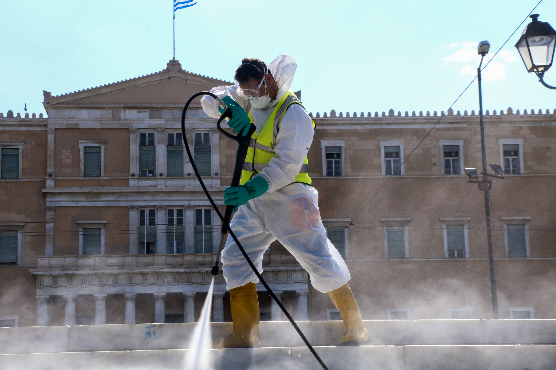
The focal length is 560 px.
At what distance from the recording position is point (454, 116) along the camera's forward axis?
22.8 metres

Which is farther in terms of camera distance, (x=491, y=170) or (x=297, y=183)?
(x=491, y=170)

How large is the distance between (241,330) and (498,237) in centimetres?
2100

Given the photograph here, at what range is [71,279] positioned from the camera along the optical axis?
20.8 m

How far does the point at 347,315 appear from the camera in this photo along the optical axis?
382 centimetres

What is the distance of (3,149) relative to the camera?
22156mm

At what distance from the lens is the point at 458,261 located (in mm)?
22406

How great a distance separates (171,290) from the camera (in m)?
21.0

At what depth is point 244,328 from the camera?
12.3 ft

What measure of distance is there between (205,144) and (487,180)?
10926mm

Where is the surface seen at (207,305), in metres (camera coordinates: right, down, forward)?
(-0.48, 0.82, 3.81)

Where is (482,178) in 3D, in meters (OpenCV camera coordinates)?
(8.77, -0.29, 23.88)

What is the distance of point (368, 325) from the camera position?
4.36m

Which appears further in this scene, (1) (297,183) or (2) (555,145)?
(2) (555,145)

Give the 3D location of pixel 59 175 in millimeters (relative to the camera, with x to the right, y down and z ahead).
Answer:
(-8624, -395, 22000)

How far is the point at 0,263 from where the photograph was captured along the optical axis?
21.7 metres

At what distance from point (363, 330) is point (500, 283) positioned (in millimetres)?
20478

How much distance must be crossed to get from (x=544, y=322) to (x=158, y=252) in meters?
18.9

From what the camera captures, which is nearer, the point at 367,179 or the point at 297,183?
the point at 297,183

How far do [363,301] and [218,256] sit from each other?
62.6ft

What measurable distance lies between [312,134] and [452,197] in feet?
66.6
